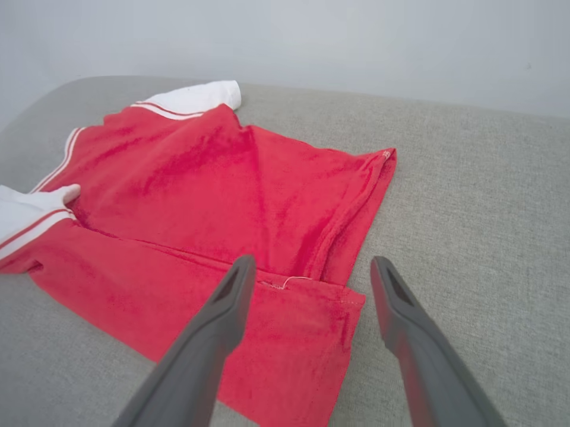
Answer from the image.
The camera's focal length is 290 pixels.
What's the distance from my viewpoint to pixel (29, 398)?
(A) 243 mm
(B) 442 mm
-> (A)
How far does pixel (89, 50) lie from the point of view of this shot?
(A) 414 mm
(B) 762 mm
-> (B)
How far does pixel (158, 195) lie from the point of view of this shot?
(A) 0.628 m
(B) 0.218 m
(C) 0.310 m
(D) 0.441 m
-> (C)
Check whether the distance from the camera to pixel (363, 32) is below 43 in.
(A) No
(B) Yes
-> (B)
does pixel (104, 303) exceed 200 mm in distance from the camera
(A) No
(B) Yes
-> (B)
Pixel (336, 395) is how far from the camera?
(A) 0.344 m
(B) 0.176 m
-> (B)
